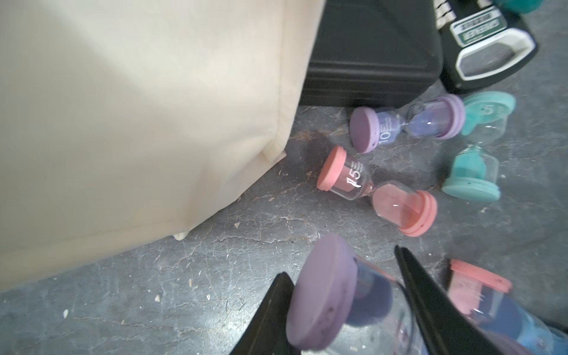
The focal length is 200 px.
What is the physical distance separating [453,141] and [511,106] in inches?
2.27

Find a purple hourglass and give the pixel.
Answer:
[325,294]

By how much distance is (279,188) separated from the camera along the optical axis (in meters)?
0.208

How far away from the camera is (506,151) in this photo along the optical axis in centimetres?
25.5

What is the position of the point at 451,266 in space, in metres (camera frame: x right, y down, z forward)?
(0.197, 0.099, 0.228)

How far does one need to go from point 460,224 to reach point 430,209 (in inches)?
3.46

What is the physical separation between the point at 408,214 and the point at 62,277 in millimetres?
299

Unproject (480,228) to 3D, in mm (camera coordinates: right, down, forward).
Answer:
(253, 64, 251)

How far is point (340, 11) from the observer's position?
176 millimetres

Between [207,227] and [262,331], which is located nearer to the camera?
[262,331]

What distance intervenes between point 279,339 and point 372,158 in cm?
21.1

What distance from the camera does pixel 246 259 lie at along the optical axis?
0.191m

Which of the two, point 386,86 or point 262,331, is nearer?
point 262,331

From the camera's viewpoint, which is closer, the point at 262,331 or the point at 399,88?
the point at 262,331

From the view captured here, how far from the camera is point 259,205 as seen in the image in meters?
0.199

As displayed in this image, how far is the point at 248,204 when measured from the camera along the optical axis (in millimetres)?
195

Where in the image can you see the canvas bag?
[138, 122]

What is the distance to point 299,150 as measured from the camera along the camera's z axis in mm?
221

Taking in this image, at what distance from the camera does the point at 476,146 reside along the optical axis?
243 millimetres
